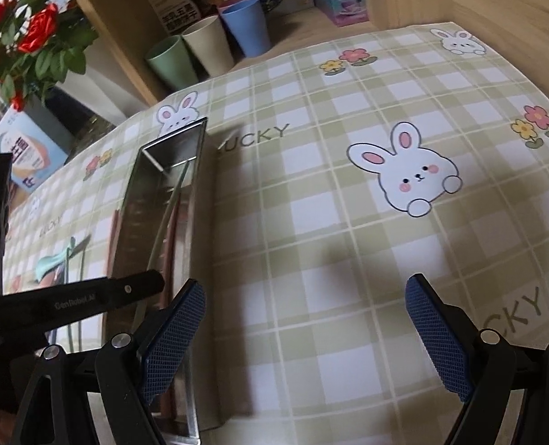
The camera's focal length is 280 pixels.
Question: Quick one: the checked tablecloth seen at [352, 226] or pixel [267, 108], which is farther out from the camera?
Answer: pixel [267, 108]

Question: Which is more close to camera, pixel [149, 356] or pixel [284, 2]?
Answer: pixel [149, 356]

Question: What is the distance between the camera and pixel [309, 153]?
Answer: 0.252 m

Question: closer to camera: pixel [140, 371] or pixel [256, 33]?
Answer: pixel [140, 371]

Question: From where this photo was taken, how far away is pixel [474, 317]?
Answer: 0.139 m

